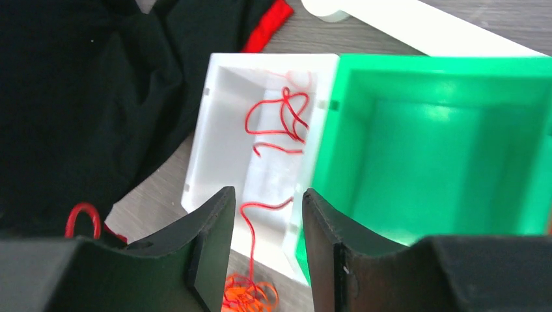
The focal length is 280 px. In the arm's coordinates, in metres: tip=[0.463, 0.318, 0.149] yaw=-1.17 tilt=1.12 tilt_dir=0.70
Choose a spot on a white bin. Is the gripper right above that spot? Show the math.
White bin: pixel (236, 87)
Spot straight below the gripper: (341, 198)
Gap right in the picture: about -0.081 m
Gap up in the picture: about 0.106 m
Picture right, in the arm's axes = (cos(yaw), sin(yaw)) = (cos(-1.17), sin(-1.17)) = (0.390, -0.921)
Picture up, in the arm's axes = (-sin(yaw), cos(yaw)) = (0.921, 0.390)
Move = gap right * picture right + gap up * picture up = -0.081 * (0.390, -0.921) + 0.106 * (0.921, 0.390) = (0.066, 0.116) m
Goal = tip + move = (0.463, 0.318) + (0.066, 0.116) = (0.529, 0.434) m
Distance to move = sqrt(0.066^2 + 0.116^2) = 0.133 m
Lined up (within 0.02 m)? 0.133 >= 0.02, so no
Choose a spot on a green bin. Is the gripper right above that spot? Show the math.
Green bin: pixel (433, 165)
Spot straight below the gripper: (341, 198)
Gap right in the picture: about 0.076 m
Gap up in the picture: about 0.024 m
Picture right, in the arm's axes = (cos(yaw), sin(yaw)) = (cos(-1.17), sin(-1.17)) = (0.390, -0.921)
Picture up, in the arm's axes = (-sin(yaw), cos(yaw)) = (0.921, 0.390)
Move = gap right * picture right + gap up * picture up = 0.076 * (0.390, -0.921) + 0.024 * (0.921, 0.390) = (0.052, -0.061) m
Goal = tip + move = (0.463, 0.318) + (0.052, -0.061) = (0.515, 0.257) m
Distance to move = sqrt(0.052^2 + (-0.061)^2) = 0.080 m
Lined up (within 0.02 m)? 0.080 >= 0.02, so no
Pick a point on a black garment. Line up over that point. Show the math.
Black garment: pixel (104, 63)
Spot straight below the gripper: (341, 198)
Gap right in the picture: about -0.262 m
Gap up in the picture: about 0.168 m
Picture right, in the arm's axes = (cos(yaw), sin(yaw)) = (cos(-1.17), sin(-1.17)) = (0.390, -0.921)
Picture up, in the arm's axes = (-sin(yaw), cos(yaw)) = (0.921, 0.390)
Move = gap right * picture right + gap up * picture up = -0.262 * (0.390, -0.921) + 0.168 * (0.921, 0.390) = (0.053, 0.307) m
Goal = tip + move = (0.463, 0.318) + (0.053, 0.307) = (0.516, 0.625) m
Distance to move = sqrt(0.053^2 + 0.307^2) = 0.312 m
Lined up before the move (within 0.02 m)? 0.312 >= 0.02, so no
